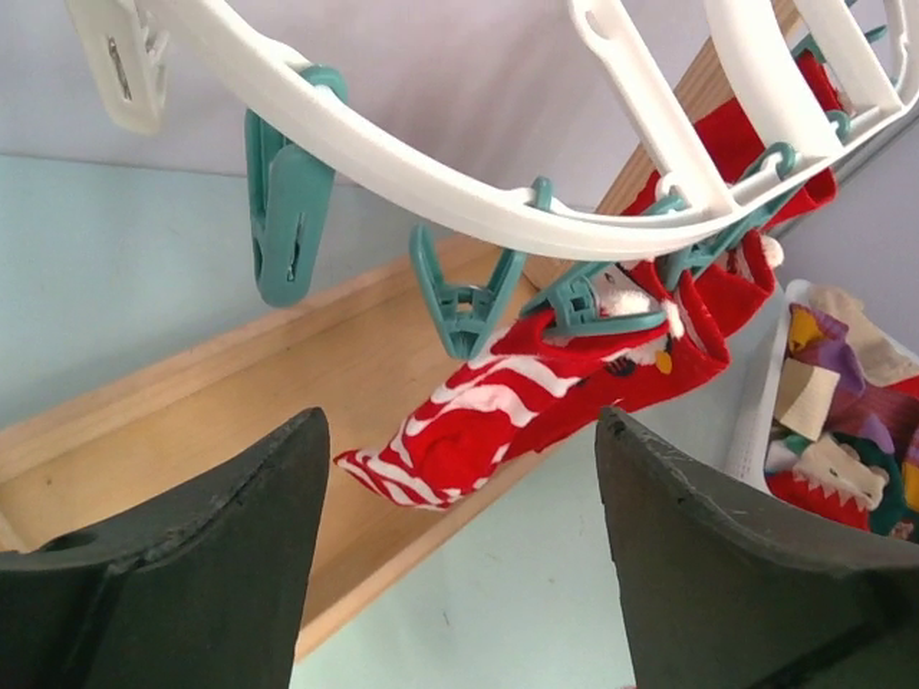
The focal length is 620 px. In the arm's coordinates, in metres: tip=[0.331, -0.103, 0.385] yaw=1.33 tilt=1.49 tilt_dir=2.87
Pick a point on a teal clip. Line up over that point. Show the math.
Teal clip: at (289, 178)
Spot straight below the gripper: (281, 651)
Error right in the picture ≈ -0.050 m
Error up in the picture ≈ 0.046 m
Picture right, in the arm's axes = (cos(yaw), sin(yaw)) = (cos(1.33), sin(1.33)) = (0.238, 0.971)
Picture up, in the arm's axes = (-sin(yaw), cos(yaw)) = (-0.971, 0.238)
Move = error right × picture right + error up × picture up = -0.050 × (0.238, 0.971) + 0.046 × (-0.971, 0.238) = (-0.057, -0.038) m
Goal = tip + move = (0.331, -0.103) + (-0.057, -0.038) = (0.274, -0.141) m
Distance to move = √((-0.057)² + (-0.038)²) = 0.069 m
Lined up to begin with (within 0.02 m)? 0.069 ≥ 0.02, so no
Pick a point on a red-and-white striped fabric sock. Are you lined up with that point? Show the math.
Red-and-white striped fabric sock: at (441, 455)
Spot straight below the gripper: (281, 651)
Error right in the picture ≈ 0.037 m
Error up in the picture ≈ 0.051 m
Picture right, in the arm's axes = (cos(yaw), sin(yaw)) = (cos(1.33), sin(1.33)) = (0.238, 0.971)
Picture up, in the arm's axes = (-sin(yaw), cos(yaw)) = (-0.971, 0.238)
Move = error right × picture right + error up × picture up = 0.037 × (0.238, 0.971) + 0.051 × (-0.971, 0.238) = (-0.041, 0.048) m
Goal = tip + move = (0.331, -0.103) + (-0.041, 0.048) = (0.290, -0.055) m
Distance to move = √((-0.041)² + 0.048²) = 0.063 m
Lined up (within 0.02 m)? 0.063 ≥ 0.02, so no
